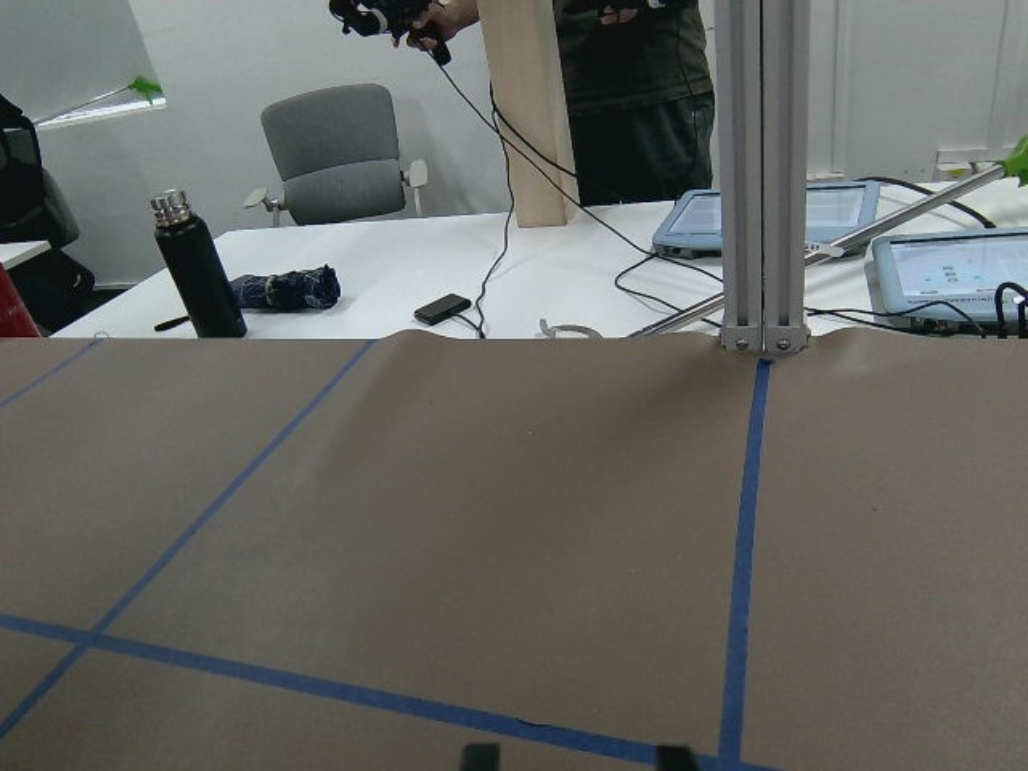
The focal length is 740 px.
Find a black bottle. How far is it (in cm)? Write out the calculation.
Pixel: (183, 236)
Opposite edges: (172, 277), (217, 257)
Span in the image = sqrt((217 - 172)^2 + (277 - 257)^2) = 49 px
Physical span: about 6.9 cm
Distance from the camera = focal length * physical span / span in the image = 740 * 6.9 / 49 = 104.2 cm
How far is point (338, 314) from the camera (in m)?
1.140
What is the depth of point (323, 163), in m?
2.476
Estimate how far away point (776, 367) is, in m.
0.607
